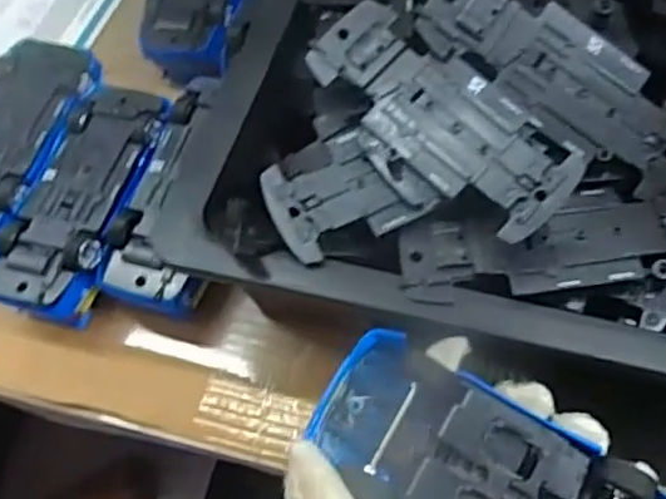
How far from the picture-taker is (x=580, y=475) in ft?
0.768

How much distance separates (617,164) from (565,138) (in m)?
0.027

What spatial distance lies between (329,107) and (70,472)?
831 mm

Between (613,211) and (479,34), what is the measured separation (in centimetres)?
9.3

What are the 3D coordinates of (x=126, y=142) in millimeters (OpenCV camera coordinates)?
(-108, -57, 406)

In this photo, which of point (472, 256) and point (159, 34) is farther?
point (159, 34)

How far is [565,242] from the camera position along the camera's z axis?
28.9cm

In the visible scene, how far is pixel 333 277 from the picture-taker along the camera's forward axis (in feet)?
0.992

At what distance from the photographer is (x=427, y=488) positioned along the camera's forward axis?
232mm

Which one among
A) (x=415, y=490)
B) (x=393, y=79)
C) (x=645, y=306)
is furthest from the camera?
(x=393, y=79)

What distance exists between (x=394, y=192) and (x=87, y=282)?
170 mm

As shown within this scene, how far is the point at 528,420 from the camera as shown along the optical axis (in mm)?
234

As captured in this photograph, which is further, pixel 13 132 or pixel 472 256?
pixel 13 132

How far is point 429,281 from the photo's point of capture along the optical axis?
0.944 ft

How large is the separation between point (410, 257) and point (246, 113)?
10.7 cm

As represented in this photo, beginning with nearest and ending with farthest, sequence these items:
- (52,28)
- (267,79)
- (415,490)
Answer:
(415,490) → (267,79) → (52,28)

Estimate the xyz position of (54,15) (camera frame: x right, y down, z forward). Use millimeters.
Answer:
(-187, -160, 524)

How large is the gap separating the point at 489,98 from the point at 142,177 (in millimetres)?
195

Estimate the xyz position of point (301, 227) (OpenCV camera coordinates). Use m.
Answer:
(-0.012, -0.009, 0.301)

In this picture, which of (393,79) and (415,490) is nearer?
(415,490)

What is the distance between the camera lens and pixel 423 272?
0.290 metres

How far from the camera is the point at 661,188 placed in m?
0.294

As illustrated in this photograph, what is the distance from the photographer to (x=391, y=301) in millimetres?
292
